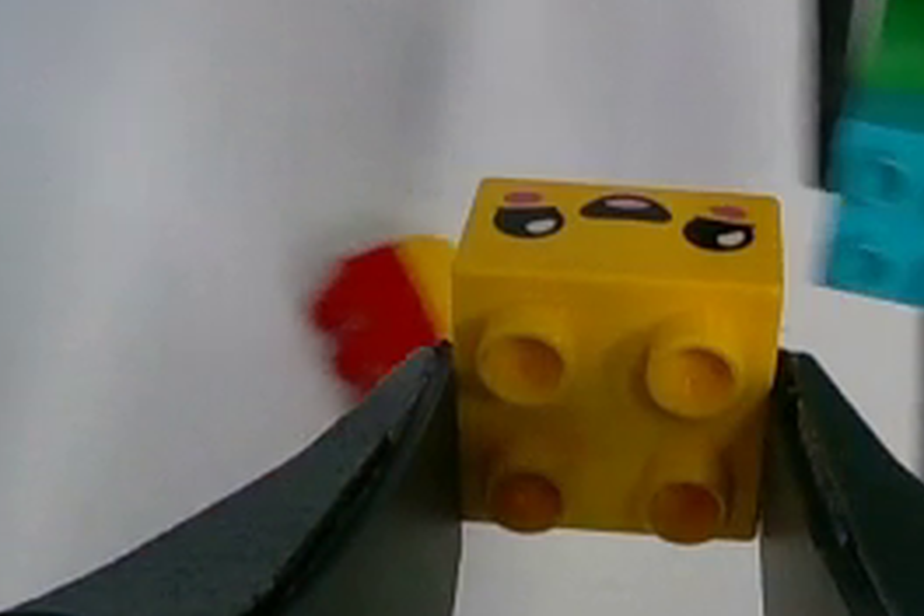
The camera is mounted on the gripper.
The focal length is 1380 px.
Would a 2 centimeters slot accommodate the yellow lego widthwise? (Y/N)
Answer: N.
How far away from the viewer does the yellow lego sit? Give it in cm.
Answer: Approx. 12.8 centimeters.
